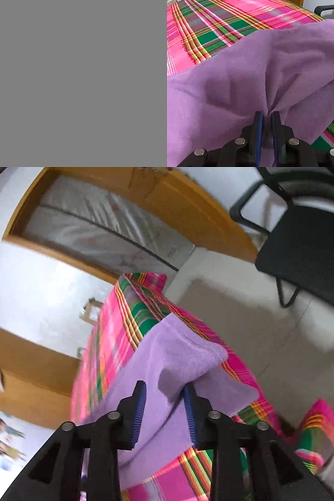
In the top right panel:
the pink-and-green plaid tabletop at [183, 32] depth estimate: 28 cm
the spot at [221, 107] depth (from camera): 14 cm
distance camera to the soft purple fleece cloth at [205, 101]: 15 cm
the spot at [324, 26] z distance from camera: 22 cm
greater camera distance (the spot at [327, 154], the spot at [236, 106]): the spot at [236, 106]
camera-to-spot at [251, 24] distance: 27 cm
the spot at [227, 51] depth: 17 cm
